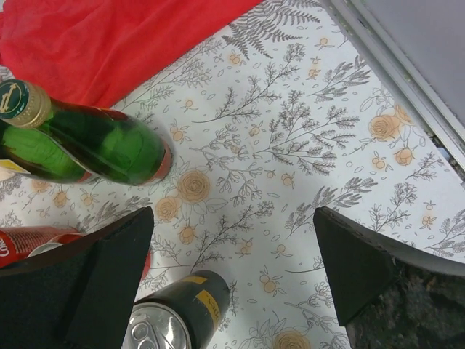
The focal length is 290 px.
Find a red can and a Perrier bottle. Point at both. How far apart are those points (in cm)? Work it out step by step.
Red can: at (18, 241), depth ≈ 25.2 cm
Perrier bottle: at (112, 145), depth ≈ 23.5 cm
Offset in the image plane ≈ 12.5 cm
Depth offset = 25.2 − 23.5 = 1.7 cm
Distance = √(offset in the image plane² + depth offset²) = √(12.5² + 1.7²) = 12.6 cm
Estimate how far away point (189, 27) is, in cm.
35.7
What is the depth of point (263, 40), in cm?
34.9
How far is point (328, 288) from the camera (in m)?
0.295
